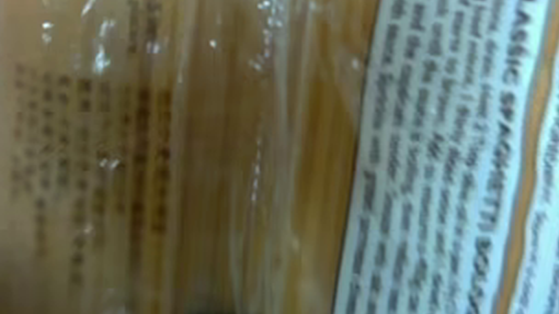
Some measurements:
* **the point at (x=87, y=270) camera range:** 7.3cm.
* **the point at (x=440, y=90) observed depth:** 6.5cm.
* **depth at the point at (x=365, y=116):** 6.5cm.
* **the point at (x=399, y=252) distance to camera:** 6.9cm.
